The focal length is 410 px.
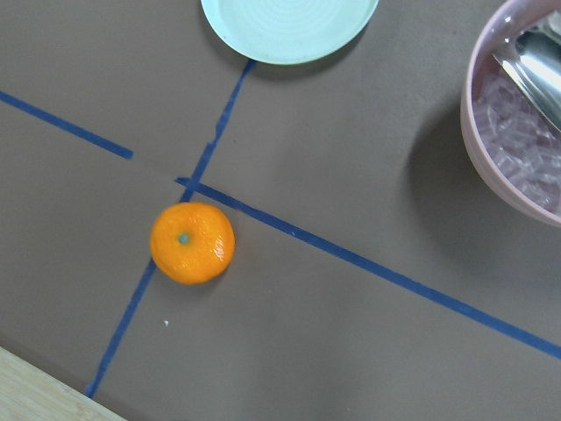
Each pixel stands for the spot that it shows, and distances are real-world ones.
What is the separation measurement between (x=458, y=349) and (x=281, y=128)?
263 mm

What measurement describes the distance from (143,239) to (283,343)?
0.173m

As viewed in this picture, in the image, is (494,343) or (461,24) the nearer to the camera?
(494,343)

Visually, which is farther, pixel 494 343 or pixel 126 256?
pixel 126 256

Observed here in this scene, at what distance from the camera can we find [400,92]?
0.398 m

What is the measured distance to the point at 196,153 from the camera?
16.30 inches

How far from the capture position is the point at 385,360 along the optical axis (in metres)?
0.366

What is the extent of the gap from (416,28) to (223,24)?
0.651 feet

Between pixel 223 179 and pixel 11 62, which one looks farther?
pixel 11 62

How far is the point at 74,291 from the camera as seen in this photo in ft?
1.338

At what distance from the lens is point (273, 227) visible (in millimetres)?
394

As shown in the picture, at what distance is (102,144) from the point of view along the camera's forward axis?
16.84 inches

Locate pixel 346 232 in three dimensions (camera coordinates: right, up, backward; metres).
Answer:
(0.062, -0.023, -0.385)

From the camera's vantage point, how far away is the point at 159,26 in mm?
440

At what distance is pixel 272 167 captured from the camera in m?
0.402

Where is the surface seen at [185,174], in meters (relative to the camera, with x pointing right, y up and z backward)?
(-0.098, 0.035, -0.412)

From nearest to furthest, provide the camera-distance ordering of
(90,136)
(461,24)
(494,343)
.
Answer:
(494,343), (461,24), (90,136)

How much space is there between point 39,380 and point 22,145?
0.245m

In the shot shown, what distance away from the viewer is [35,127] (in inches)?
17.30

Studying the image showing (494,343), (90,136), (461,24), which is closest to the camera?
(494,343)

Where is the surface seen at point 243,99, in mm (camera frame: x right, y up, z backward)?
(-39, 113, -417)

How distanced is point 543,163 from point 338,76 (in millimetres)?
200
